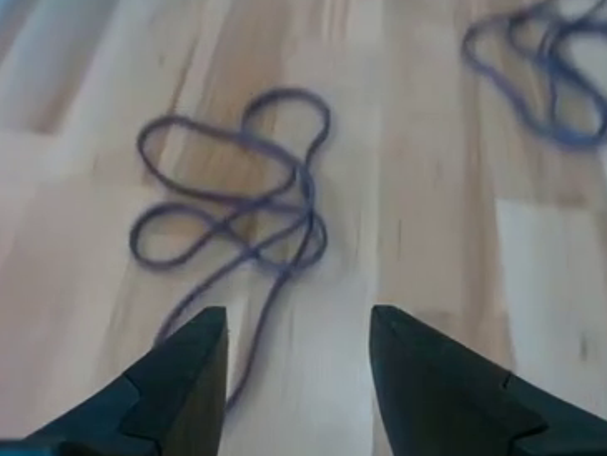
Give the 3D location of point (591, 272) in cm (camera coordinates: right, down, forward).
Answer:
(10.0, 1.5, 19.6)

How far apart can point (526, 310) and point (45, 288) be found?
165 mm

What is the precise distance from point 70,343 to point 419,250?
4.91 inches

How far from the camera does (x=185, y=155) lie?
218 mm

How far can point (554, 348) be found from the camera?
179 mm

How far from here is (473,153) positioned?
225 mm

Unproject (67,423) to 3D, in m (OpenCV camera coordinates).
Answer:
(-0.027, 0.022, 0.059)

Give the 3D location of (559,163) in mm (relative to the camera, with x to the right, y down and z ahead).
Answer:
(101, -25, 224)

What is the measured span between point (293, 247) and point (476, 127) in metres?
0.10

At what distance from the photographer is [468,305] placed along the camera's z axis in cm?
18.6

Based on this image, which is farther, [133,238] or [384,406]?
[133,238]

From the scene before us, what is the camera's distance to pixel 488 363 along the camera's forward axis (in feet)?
0.27

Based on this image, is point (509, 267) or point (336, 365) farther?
point (509, 267)

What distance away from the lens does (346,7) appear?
277 mm

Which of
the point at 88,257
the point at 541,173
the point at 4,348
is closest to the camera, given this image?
the point at 4,348

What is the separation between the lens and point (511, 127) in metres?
0.23

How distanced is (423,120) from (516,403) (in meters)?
0.18

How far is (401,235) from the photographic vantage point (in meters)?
0.20

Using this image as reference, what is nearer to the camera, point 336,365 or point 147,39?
point 336,365

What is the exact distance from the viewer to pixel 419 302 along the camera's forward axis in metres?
0.19

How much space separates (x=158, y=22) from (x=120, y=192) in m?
0.11

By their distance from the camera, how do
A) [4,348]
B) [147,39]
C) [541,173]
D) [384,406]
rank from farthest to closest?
[147,39], [541,173], [4,348], [384,406]
